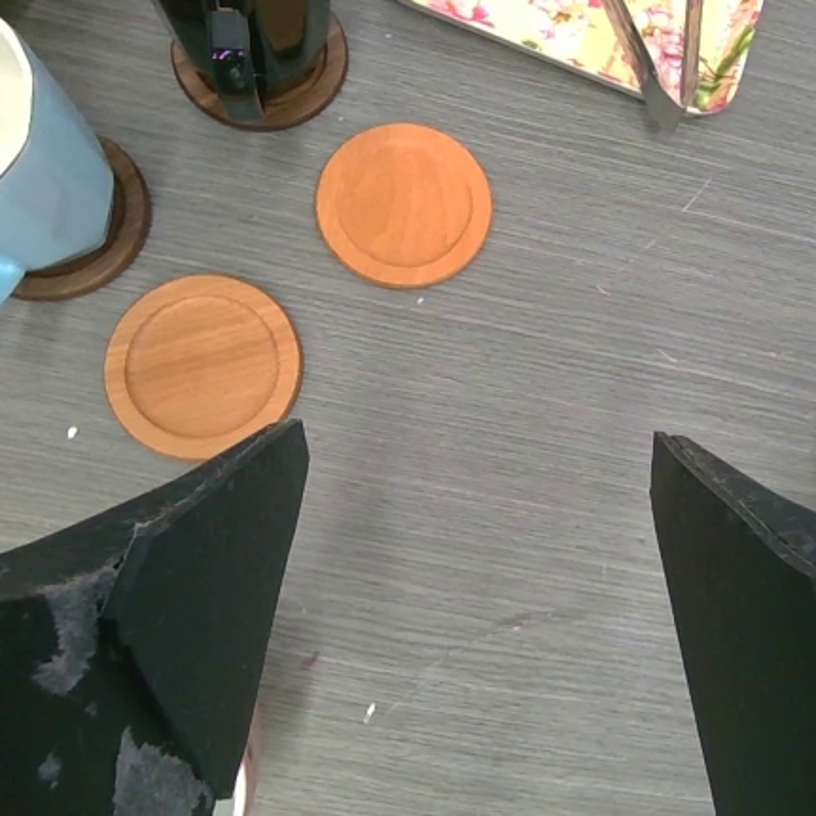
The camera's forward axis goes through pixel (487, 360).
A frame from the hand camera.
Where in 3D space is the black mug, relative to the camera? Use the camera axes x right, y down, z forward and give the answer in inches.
(-3.8, -5.4, 11.8)
